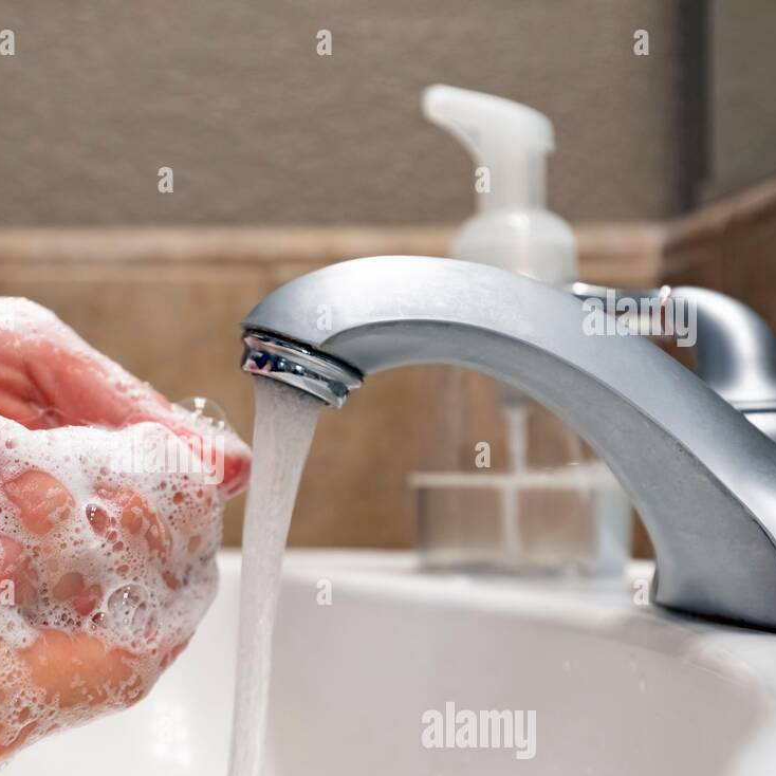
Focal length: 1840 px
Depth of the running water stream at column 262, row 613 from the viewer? Approximately 45.6 centimetres.
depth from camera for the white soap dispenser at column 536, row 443 Approximately 68.2 centimetres.
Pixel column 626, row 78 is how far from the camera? Approximately 83.1 centimetres.
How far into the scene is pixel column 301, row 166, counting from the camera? Approximately 85.2 centimetres.
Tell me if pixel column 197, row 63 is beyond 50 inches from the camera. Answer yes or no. No.
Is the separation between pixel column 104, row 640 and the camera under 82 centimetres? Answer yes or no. Yes.
